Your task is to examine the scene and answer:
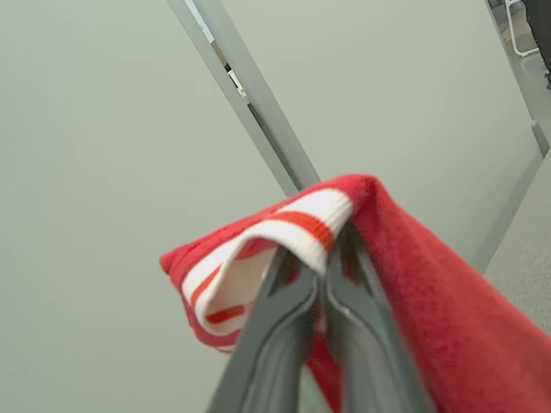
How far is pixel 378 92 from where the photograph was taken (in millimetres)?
946

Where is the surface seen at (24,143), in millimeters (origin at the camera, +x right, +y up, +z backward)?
(-293, 74, -544)

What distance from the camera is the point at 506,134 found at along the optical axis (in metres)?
1.241

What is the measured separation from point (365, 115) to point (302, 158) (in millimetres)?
202

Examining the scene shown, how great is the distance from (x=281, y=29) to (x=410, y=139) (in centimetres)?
38.4

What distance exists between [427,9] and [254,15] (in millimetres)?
539

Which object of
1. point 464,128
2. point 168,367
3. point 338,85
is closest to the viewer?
point 168,367

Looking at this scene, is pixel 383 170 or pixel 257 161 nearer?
pixel 257 161

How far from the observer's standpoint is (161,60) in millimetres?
664

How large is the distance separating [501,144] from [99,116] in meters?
1.069

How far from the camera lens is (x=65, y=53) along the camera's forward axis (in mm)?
582

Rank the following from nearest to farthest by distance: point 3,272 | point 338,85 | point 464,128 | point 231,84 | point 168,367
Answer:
point 3,272, point 168,367, point 231,84, point 338,85, point 464,128

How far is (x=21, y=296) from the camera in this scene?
1.723ft

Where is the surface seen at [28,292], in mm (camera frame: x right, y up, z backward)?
(-288, -100, -531)

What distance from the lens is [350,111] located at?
892mm

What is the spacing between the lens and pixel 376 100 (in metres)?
0.940

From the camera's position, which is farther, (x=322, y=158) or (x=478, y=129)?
(x=478, y=129)

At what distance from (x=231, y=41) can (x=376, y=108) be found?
35.2 centimetres

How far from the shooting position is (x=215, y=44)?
732 mm

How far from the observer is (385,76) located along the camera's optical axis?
0.964 m

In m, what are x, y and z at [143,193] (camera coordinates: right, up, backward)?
(-0.180, 0.018, -0.632)

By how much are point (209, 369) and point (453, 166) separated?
76.2cm

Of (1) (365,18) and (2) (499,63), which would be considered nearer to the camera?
(1) (365,18)
